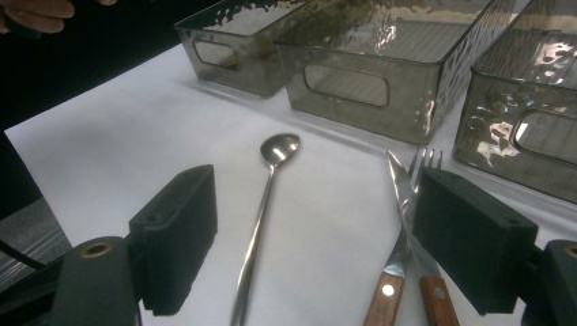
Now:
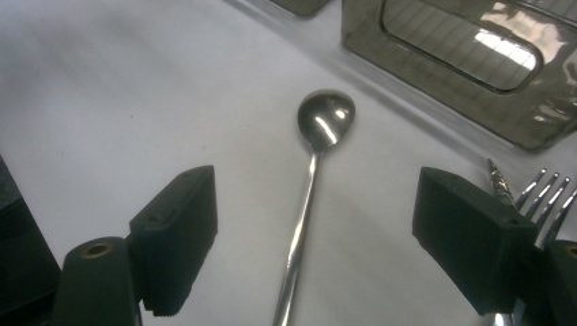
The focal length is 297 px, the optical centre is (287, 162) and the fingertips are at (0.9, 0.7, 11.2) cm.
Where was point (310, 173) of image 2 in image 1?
[269, 178]
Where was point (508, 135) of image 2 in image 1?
[403, 138]
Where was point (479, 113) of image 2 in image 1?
[379, 127]
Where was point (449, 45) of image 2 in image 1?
[350, 90]
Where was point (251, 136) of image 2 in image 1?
[228, 166]
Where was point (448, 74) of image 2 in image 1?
[352, 107]
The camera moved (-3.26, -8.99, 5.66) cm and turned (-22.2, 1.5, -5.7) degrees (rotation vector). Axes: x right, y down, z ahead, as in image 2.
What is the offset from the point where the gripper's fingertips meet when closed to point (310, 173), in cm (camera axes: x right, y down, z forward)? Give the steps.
Match in image 1: (269, 178)
Lens distortion: small
With the camera's turn undone = (269, 178) rotated by (22.2, -1.5, 5.7) degrees = (264, 57)
Shift in y = 57 - 173 = -116 px
Pixels from centre = 57 - 162 = -105 px
Depth = (focal length × move down - pixels from centre × move ahead) / shift = (297 × (-8.99) - (-105) × 5.66) / (-116) = (-2670.03 - (-594.3)) / (-116) = -2075.73 / (-116) = 17.9 cm
Right of the camera = (x - centre x) × depth / focal length = (310 - 287) × 17.9 / 297 = 1.4 cm
Down from the camera = (y - centre y) × depth / focal length = (173 - 162) × 17.9 / 297 = 0.7 cm
From the fingertips = (right, down, depth) - fingertips = (1.4, 0.7, 17.9) - (0.9, 0.7, 11.2) = (0.5, 0.0, 6.7) cm
Between the fingers? no
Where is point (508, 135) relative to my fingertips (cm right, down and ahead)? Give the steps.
Match in image 1: (403, 138)
Lens distortion: small
With the camera's turn undone = (403, 138) rotated by (22.2, -1.5, 5.7) degrees = (414, 26)
Shift in y = 26 - 135 = -109 px
Pixels from centre = 26 - 162 = -136 px
Depth = (focal length × move down - pixels from centre × move ahead) / shift = (297 × (-8.99) - (-136) × 5.66) / (-109) = (-2670.03 - (-769.76)) / (-109) = -1900.27 / (-109) = 17.4 cm
Right of the camera ≈ 13.1 cm
Down from the camera ≈ -1.7 cm
From the fingertips = (right, down, depth) - fingertips = (13.1, -1.7, 17.4) - (0.9, 0.7, 11.2) = (12.2, -2.4, 6.2) cm
Between the fingers? no
